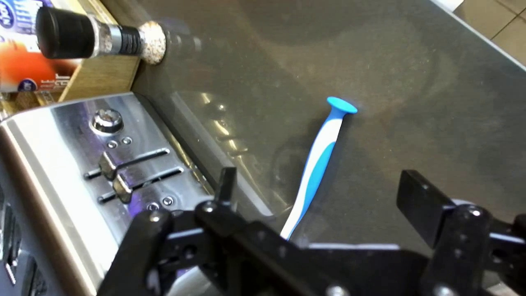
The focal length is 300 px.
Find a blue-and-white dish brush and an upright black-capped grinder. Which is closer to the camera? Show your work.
Blue-and-white dish brush: pixel (314, 174), depth ≈ 32.1 cm
Upright black-capped grinder: pixel (100, 39), depth ≈ 37.3 cm
Comparison: 32.1 < 37.3
Closer: blue-and-white dish brush
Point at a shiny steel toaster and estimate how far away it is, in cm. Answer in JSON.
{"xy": [74, 164], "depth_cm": 34.0}
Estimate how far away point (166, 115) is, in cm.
46.9
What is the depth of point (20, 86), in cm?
39.8
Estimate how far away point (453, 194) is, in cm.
25.6
